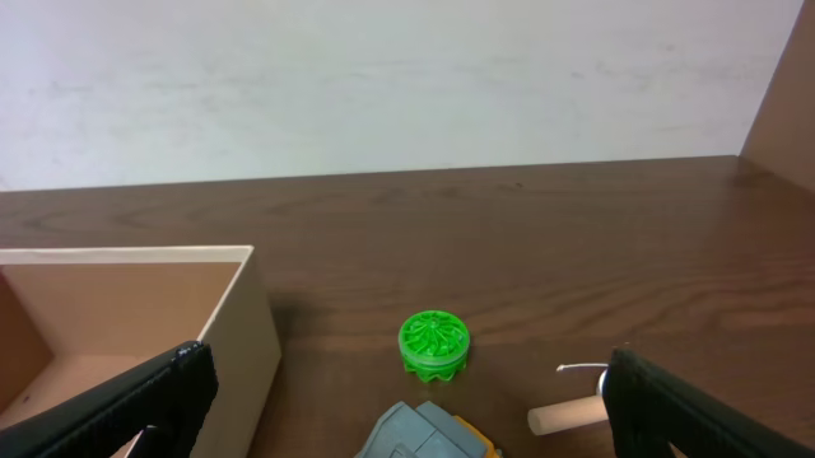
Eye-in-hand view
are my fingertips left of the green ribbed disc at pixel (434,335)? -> Yes
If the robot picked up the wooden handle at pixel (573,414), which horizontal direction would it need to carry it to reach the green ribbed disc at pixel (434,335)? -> left
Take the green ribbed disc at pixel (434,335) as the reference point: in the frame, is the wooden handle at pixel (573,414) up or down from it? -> down
